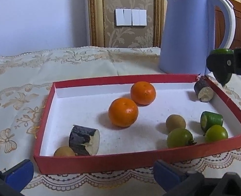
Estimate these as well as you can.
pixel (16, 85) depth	398 mm
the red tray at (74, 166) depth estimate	188 mm
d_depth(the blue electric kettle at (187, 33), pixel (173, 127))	150 mm
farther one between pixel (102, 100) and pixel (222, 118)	pixel (102, 100)
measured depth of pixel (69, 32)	1050 mm
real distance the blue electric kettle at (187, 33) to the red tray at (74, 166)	388 mm
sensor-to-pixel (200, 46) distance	410 mm
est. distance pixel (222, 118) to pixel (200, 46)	223 mm
